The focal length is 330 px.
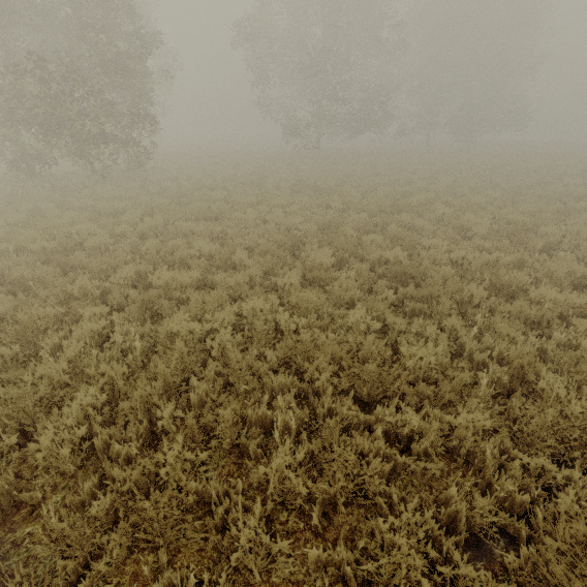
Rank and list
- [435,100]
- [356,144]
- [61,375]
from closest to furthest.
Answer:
[61,375] < [435,100] < [356,144]

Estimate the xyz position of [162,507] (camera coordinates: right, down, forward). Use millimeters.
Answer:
(-1218, 1992, 2989)

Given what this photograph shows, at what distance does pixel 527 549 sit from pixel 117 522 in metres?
3.80

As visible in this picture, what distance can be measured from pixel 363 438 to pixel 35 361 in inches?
200

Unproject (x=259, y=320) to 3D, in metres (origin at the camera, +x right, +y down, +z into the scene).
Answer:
(-0.60, 0.49, 5.80)

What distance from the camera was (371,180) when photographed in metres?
18.6

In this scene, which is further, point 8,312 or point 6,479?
point 8,312

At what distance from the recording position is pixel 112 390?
437 cm

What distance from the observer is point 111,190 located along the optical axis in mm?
16472

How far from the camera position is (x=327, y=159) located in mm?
27209

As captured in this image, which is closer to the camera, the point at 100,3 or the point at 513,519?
the point at 513,519

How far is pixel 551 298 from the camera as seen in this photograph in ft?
20.8

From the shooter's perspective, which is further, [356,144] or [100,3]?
[356,144]

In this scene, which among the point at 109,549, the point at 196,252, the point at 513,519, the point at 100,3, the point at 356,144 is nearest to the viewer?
the point at 109,549

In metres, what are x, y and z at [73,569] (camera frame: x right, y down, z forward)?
(-1.84, 2.32, 2.66)

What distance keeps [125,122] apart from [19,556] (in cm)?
2414

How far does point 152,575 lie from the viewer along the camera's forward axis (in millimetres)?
2729

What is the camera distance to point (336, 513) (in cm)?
324
